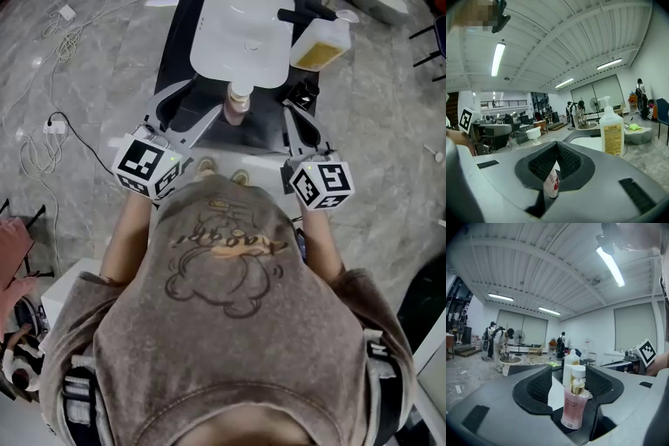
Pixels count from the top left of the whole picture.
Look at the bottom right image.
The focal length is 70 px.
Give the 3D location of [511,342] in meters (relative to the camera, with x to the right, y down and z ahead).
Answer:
(-3.049, 0.490, 4.002)

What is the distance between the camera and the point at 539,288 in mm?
2324

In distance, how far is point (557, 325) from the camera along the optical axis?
547.2cm

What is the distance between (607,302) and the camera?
2.229m

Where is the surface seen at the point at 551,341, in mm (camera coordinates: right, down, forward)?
(-446, 539, 4976)

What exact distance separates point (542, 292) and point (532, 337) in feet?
10.339

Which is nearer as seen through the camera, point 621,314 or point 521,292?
point 621,314

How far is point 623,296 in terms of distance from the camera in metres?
1.625

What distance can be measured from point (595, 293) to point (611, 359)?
7.751ft

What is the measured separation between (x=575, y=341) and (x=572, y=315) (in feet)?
5.981

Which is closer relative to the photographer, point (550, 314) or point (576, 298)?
point (576, 298)

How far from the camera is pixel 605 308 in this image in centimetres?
254.5

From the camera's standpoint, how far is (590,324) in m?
3.166

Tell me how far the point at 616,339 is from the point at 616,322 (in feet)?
2.457

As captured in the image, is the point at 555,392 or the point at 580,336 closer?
the point at 555,392

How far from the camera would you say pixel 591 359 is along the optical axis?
2.430 meters

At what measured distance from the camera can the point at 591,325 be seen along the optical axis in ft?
10.059
